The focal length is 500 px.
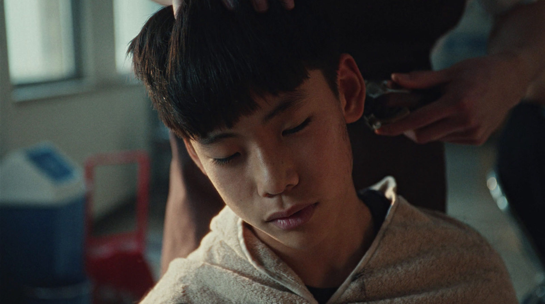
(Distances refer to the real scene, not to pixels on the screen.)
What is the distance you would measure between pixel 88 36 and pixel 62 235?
2140 mm

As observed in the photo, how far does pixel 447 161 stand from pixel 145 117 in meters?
3.44

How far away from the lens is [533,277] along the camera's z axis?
303 cm

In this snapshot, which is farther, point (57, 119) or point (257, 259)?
point (57, 119)

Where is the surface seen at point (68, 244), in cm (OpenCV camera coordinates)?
(-104, 48, 257)

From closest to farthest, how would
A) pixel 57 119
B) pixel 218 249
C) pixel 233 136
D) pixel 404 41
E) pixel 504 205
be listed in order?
pixel 233 136 → pixel 218 249 → pixel 404 41 → pixel 504 205 → pixel 57 119

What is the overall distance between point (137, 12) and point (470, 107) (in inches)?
190

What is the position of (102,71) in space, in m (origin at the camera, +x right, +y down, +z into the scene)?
(-1.45, -0.69, 4.29)

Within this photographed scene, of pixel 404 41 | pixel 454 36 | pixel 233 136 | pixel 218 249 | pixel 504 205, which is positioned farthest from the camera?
pixel 454 36

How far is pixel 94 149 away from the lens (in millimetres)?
4059

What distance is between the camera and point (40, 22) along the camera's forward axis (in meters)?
3.73

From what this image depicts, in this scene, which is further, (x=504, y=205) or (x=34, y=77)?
(x=34, y=77)

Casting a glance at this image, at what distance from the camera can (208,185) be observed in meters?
1.24

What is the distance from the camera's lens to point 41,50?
12.3 ft

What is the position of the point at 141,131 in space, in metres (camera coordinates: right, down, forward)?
(-1.27, -0.20, 4.89)

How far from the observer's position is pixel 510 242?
11.5 ft

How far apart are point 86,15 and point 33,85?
33.1 inches

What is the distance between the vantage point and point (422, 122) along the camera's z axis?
1045mm

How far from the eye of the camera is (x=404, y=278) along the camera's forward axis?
1.01m

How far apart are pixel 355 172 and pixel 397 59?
30 cm

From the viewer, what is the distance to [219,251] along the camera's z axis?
1.01m

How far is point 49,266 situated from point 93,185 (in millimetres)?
1520

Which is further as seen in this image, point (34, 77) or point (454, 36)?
point (454, 36)
